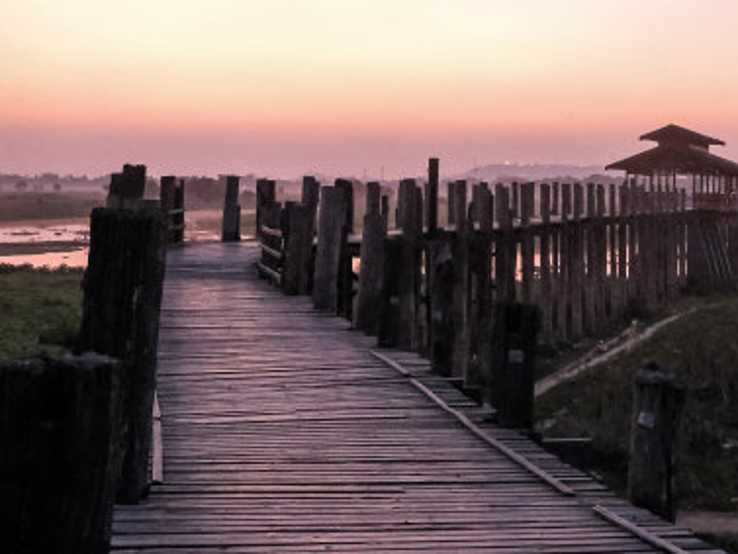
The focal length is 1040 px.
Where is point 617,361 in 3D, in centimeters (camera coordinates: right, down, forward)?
(437, 148, 1811)

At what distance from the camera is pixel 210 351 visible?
1058cm

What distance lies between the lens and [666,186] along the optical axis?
3869 centimetres

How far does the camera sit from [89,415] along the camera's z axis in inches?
127

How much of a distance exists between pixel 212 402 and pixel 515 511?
3273mm

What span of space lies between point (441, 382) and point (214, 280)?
27.4 ft

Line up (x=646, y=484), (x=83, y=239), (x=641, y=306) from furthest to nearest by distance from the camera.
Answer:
(x=83, y=239), (x=641, y=306), (x=646, y=484)

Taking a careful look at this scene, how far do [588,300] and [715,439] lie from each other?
504 inches

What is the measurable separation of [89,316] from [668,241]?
92.2 ft

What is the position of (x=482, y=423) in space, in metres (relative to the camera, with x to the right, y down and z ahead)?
(0.87, 1.12, 7.94)

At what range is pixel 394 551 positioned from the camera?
5.15 meters

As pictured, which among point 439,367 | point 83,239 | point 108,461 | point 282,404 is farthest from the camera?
point 83,239

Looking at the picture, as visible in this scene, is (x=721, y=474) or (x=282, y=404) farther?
(x=721, y=474)

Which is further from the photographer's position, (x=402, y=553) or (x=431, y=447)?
(x=431, y=447)

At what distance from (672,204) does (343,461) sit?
92.7 feet

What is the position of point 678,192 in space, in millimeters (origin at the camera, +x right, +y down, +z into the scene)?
(10448, -2841, 34667)

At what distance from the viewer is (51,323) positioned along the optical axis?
64.9 feet

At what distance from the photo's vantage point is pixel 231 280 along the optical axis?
16.9 m

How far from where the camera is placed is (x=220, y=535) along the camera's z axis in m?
5.28

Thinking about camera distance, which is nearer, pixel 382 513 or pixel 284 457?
pixel 382 513

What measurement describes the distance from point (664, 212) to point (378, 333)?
2222cm

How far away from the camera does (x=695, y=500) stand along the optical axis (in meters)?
10.4

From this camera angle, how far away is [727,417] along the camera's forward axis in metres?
13.4
